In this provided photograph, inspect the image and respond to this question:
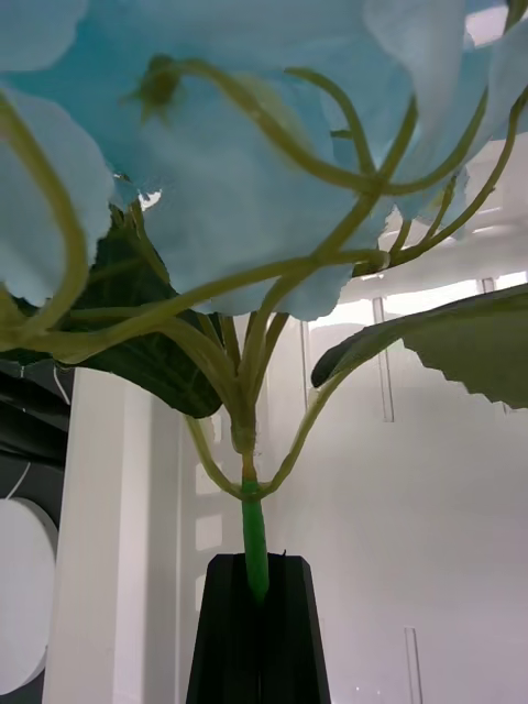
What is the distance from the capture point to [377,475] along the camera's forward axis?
24.2 centimetres

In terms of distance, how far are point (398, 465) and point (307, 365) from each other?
80 mm

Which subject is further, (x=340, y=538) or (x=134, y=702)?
(x=340, y=538)

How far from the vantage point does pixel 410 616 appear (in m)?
0.22

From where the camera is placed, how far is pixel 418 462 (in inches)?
9.25

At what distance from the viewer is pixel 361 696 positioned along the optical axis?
0.726 ft

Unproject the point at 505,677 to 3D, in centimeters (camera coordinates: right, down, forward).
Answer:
(11.4, 15.2, 19.9)

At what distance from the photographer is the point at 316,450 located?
0.26 meters

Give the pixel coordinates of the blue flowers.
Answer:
[221, 165]

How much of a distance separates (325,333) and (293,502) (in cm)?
10.5

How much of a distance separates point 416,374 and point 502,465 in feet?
0.21

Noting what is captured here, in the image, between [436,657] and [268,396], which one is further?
[268,396]

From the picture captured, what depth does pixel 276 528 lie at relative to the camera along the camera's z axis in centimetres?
26.1

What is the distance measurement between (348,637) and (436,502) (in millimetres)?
88

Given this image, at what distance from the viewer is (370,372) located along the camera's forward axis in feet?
0.84

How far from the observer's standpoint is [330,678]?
230 mm

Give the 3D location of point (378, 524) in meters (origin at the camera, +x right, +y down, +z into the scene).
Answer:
(0.065, 0.095, 0.237)

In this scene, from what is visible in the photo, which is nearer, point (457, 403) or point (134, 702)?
point (134, 702)
